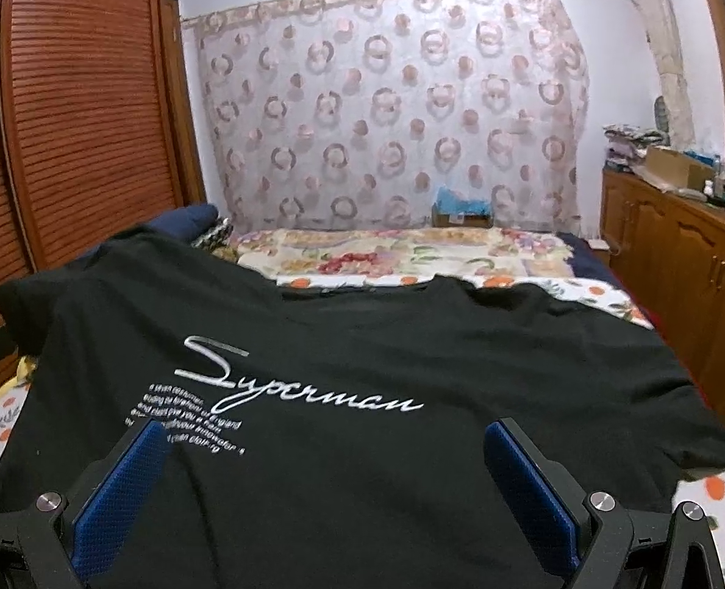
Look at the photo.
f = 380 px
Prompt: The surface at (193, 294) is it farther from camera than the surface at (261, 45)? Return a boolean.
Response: False

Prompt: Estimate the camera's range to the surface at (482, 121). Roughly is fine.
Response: 6 ft.

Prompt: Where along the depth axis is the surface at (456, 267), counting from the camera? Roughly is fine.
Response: 4 ft.

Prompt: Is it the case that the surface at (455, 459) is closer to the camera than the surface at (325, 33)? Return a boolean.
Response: True

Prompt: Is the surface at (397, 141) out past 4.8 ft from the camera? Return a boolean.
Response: True

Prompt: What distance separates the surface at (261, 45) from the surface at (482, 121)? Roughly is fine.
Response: 4 ft.

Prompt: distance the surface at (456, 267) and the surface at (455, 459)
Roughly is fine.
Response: 3 ft.

